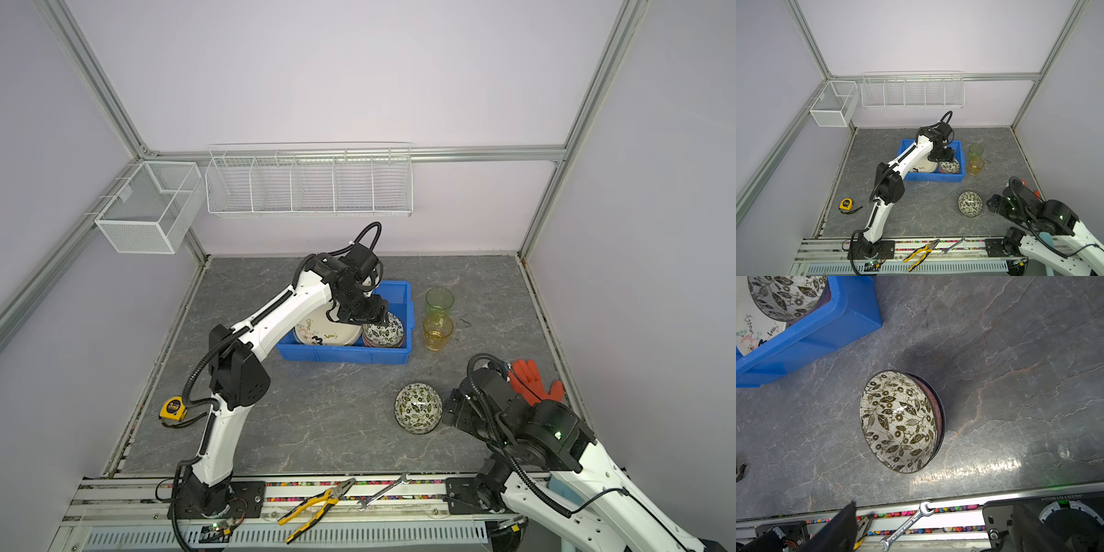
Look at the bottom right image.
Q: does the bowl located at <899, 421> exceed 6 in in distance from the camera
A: Yep.
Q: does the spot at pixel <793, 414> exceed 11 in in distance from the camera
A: Yep.
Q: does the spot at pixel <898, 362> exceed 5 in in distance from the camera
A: Yep.
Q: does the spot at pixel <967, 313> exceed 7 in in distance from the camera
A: Yep.
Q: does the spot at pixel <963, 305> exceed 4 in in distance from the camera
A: Yep.
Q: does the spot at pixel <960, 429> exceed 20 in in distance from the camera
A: Nope.
